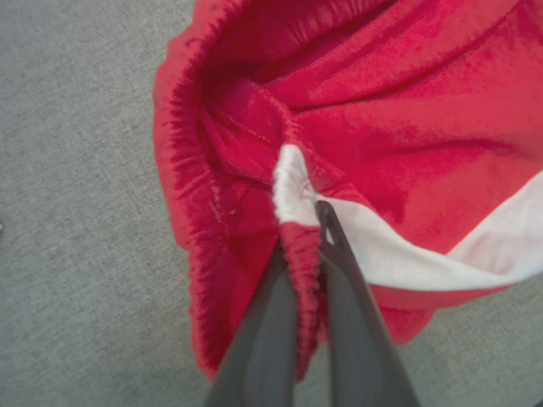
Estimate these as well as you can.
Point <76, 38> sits 127 millimeters from the camera.
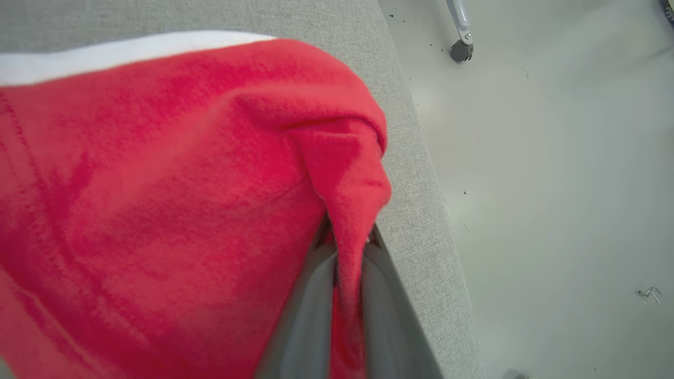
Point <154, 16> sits 139 millimeters from the camera.
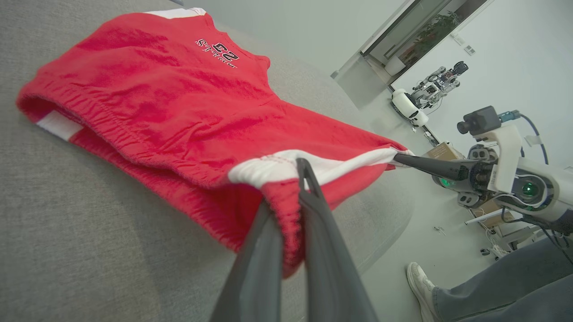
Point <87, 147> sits 136 millimeters from the camera.
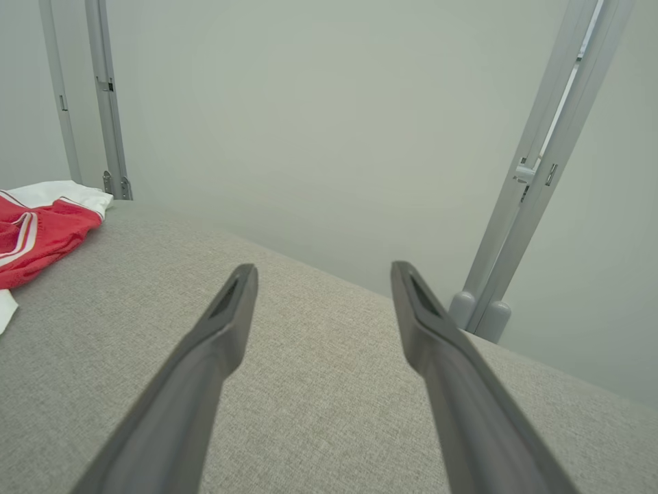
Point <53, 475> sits 163 millimeters from the camera.
